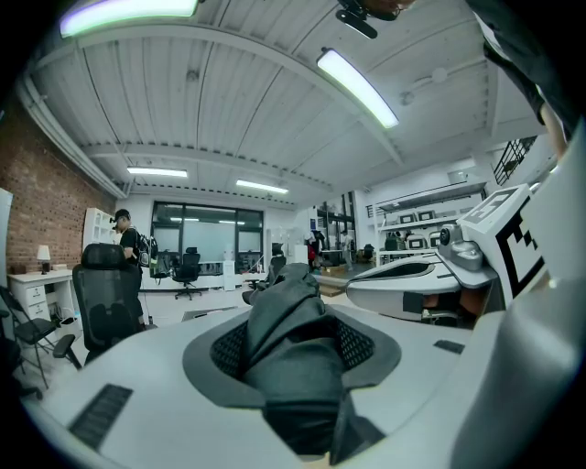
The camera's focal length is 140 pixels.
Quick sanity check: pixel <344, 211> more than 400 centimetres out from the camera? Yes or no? yes
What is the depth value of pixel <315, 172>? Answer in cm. Close to 314 centimetres.
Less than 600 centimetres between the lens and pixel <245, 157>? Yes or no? yes
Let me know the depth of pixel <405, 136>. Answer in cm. 168 centimetres, roughly.
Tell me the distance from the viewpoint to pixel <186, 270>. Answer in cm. It's about 286 centimetres away.
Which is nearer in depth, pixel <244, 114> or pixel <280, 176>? I'd say pixel <244, 114>.
